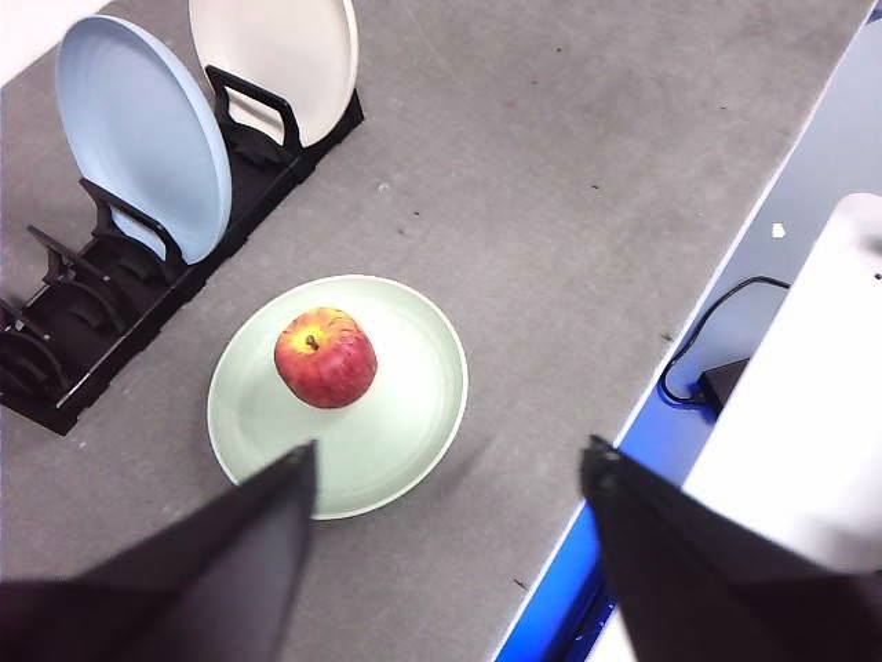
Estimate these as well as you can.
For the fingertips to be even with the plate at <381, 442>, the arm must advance 30 cm.
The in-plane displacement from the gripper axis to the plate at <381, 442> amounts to 5 cm to the left and 17 cm down.
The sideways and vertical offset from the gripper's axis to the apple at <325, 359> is 9 cm to the left and 10 cm down.
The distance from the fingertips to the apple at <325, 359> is 33 cm.
